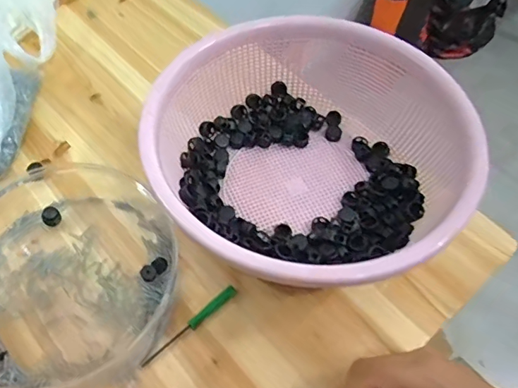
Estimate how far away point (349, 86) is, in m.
0.388
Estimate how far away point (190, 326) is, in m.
0.398
